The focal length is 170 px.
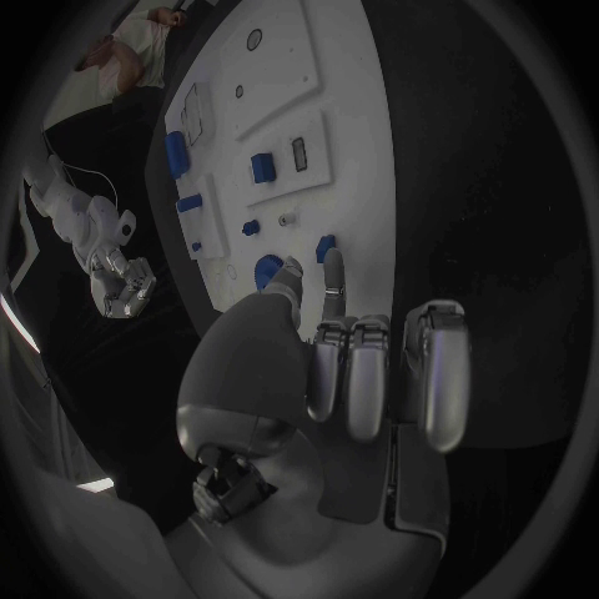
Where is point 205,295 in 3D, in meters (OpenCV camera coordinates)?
(-0.243, -0.011, 0.380)

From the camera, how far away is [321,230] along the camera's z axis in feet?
0.507

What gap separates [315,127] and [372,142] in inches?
1.81

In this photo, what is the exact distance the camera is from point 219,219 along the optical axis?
22.0 cm

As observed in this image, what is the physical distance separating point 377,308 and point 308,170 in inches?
4.71

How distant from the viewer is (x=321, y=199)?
0.463ft

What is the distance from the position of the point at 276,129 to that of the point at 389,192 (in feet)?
0.359

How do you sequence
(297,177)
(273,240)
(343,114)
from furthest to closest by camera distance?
(273,240) → (297,177) → (343,114)

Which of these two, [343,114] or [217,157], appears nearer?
[343,114]

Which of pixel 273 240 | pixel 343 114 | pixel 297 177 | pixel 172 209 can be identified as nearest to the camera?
pixel 343 114

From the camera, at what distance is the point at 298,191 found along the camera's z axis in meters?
0.149

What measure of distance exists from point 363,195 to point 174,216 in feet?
1.413

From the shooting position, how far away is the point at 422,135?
0.080 metres

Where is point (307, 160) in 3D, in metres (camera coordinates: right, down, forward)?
(0.004, -0.095, 0.124)

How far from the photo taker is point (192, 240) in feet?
0.898

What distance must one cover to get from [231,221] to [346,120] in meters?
0.179

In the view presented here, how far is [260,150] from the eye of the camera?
0.141 meters

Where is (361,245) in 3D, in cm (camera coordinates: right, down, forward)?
(5.1, -3.9, 14.0)

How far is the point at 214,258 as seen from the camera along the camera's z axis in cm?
28.2

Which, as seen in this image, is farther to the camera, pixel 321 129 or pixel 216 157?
pixel 216 157

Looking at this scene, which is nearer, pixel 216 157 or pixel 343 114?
pixel 343 114

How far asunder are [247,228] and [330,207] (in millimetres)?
101

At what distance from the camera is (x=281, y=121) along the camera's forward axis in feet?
0.409
